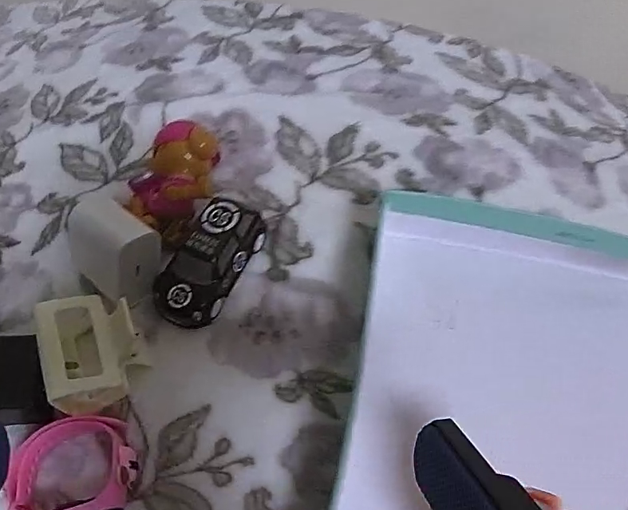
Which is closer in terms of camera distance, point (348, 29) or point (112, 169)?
point (112, 169)

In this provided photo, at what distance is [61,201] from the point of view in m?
0.273

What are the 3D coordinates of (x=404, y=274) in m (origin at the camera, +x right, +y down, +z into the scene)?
(0.047, 0.010, 0.250)

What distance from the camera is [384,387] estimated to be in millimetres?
217

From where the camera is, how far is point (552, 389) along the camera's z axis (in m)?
0.217

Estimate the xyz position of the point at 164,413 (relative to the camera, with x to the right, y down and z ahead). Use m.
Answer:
(-0.066, 0.072, 0.206)

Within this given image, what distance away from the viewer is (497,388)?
8.55 inches

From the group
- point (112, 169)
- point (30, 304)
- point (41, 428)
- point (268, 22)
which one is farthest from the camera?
point (268, 22)

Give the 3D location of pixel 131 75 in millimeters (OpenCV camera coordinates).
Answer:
(-138, -144, 350)

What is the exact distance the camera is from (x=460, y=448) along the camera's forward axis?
9.6 centimetres

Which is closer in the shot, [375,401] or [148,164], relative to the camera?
[375,401]

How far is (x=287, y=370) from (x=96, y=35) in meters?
0.360

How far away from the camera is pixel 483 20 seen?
0.379 metres

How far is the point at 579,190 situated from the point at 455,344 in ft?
0.504

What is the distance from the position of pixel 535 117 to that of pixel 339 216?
0.185m

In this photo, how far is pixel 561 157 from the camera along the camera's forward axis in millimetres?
309

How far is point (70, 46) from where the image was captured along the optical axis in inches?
15.08

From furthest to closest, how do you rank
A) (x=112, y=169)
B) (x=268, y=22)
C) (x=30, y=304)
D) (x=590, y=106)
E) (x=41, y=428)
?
1. (x=268, y=22)
2. (x=590, y=106)
3. (x=112, y=169)
4. (x=30, y=304)
5. (x=41, y=428)

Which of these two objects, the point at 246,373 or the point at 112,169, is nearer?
the point at 246,373

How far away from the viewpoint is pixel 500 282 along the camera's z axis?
0.250 meters

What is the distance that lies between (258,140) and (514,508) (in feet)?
0.877

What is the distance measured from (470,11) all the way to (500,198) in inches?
7.84

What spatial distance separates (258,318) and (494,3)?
33.6 centimetres
